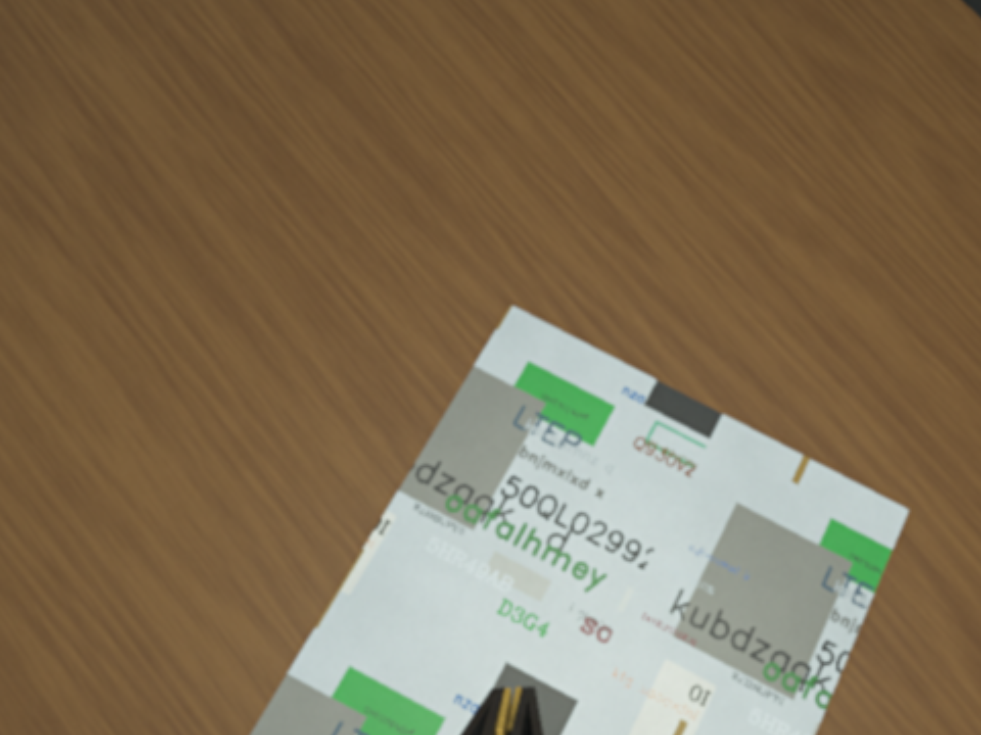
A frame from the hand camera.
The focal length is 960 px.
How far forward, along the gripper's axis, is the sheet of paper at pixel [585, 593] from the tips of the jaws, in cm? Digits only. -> 24.0
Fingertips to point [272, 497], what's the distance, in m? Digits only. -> 0.280
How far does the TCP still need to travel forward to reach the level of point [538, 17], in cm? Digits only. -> 38.5
